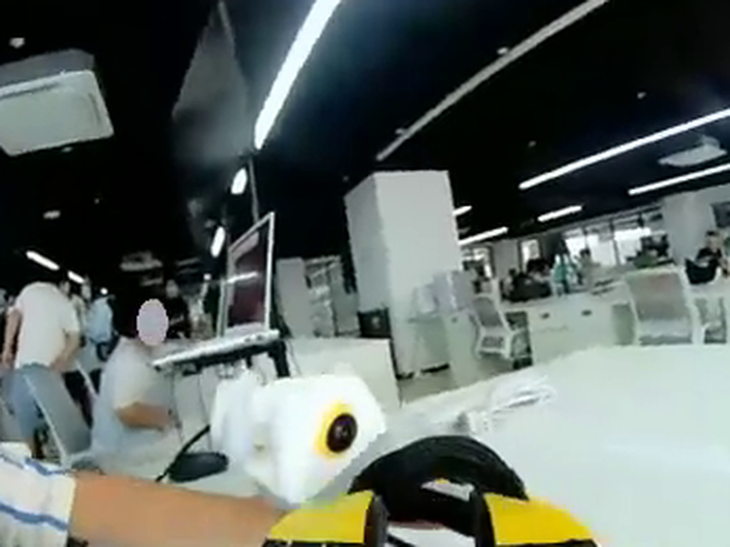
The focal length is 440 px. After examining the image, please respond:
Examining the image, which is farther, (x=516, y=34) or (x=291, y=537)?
(x=516, y=34)

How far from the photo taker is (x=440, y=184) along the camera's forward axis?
5438 millimetres

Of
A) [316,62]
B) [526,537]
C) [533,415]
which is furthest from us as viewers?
[316,62]

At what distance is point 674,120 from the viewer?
374.3cm

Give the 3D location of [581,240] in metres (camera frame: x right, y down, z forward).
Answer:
(2.722, -0.450, 5.156)

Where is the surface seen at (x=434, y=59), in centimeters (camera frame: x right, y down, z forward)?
(47.8, -164.6, 310.6)

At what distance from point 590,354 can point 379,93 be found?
10.588ft

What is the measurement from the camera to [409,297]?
16.345 feet

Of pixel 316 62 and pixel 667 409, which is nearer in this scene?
pixel 667 409

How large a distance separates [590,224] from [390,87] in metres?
3.209

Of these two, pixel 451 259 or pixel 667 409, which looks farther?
pixel 451 259

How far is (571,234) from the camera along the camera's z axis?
522.5 centimetres

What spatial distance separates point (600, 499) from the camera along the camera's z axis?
295 mm

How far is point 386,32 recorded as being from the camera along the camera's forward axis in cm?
275.8

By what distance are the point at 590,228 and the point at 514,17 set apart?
3.373 m

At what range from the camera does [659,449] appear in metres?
0.349

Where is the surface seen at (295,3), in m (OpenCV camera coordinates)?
(-0.476, -1.634, 2.323)

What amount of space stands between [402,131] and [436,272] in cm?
169.4

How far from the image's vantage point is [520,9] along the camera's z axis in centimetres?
243.2

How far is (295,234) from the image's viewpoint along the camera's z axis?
590.0 cm

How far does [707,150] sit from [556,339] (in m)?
3.567

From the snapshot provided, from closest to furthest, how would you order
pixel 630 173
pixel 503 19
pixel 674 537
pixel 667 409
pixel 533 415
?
1. pixel 674 537
2. pixel 667 409
3. pixel 533 415
4. pixel 503 19
5. pixel 630 173

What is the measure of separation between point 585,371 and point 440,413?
31.7 centimetres
